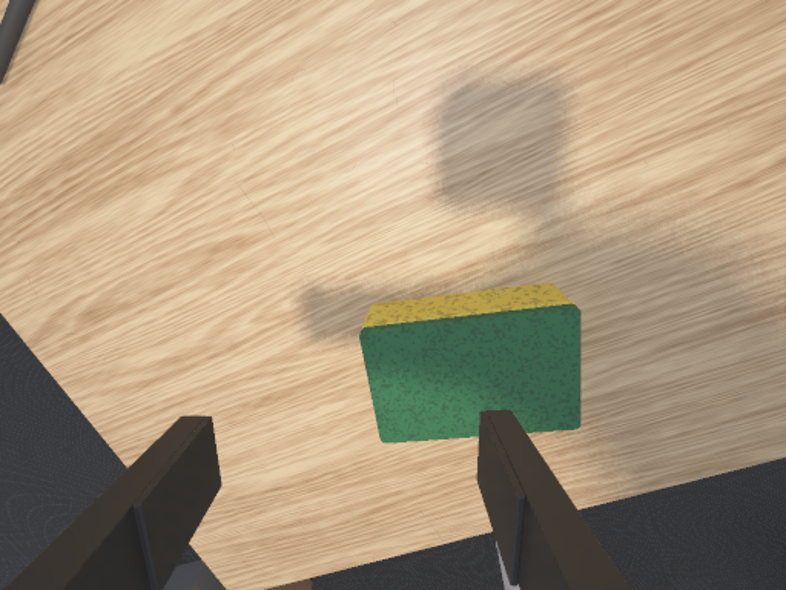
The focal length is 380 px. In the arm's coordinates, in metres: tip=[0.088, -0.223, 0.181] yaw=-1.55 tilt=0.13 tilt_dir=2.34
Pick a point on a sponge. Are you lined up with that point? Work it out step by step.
Sponge: pixel (473, 361)
Where the gripper would land: (390, 291)
Gap right in the image ≈ 0.040 m
Gap up in the image ≈ -0.019 m
Image right, in the arm's axes = (cos(yaw), sin(yaw)) = (cos(-1.55), sin(-1.55)) = (0.021, -1.000)
Image up, in the arm's axes = (-sin(yaw), cos(yaw)) = (1.000, 0.021)
Move = gap right · image right + gap up · image up = 0.040 · (0.021, -1.000) + (-0.019) · (1.000, 0.021) = (-0.018, -0.040) m
New position = tip + move = (0.088, -0.223) + (-0.018, -0.040) = (0.070, -0.263) m
Length of the move = √((-0.018)² + (-0.040)²) = 0.044 m
Lined up (within 0.02 m)? 0.044 ≥ 0.02, so no
